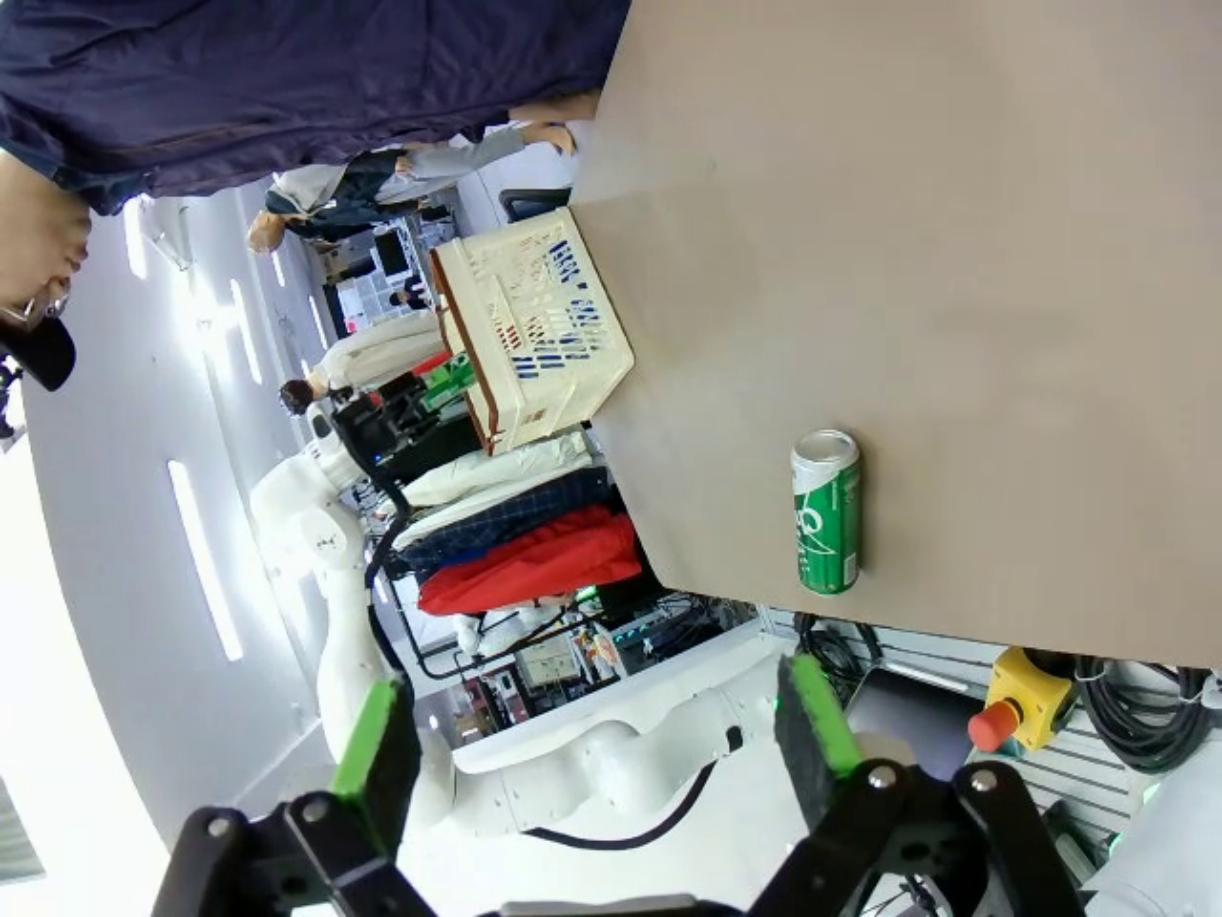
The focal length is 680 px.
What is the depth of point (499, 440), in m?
1.011
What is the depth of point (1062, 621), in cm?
34.0
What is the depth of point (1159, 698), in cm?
39.0
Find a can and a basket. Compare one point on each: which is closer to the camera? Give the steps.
Can: at (825, 459), depth ≈ 48.9 cm
Basket: at (527, 310), depth ≈ 88.0 cm
Compare the depths: 48.9 < 88.0
Answer: can
